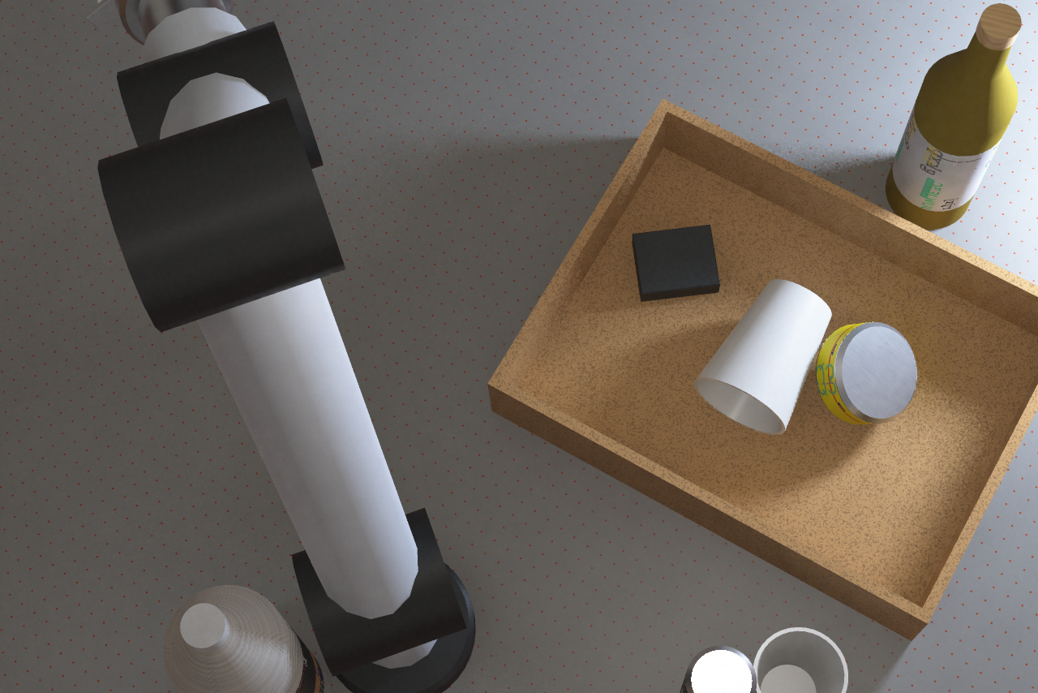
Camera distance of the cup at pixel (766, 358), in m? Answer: 1.49 m.
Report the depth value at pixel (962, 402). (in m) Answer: 1.56 m.
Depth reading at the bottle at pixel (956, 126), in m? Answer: 1.44 m.
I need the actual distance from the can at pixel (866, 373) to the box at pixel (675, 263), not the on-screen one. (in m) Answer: 0.19 m.
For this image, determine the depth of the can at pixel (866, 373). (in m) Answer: 1.51 m.
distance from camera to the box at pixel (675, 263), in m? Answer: 1.59 m.
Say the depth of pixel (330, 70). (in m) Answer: 1.69 m.
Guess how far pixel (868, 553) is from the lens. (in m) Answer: 1.52 m.
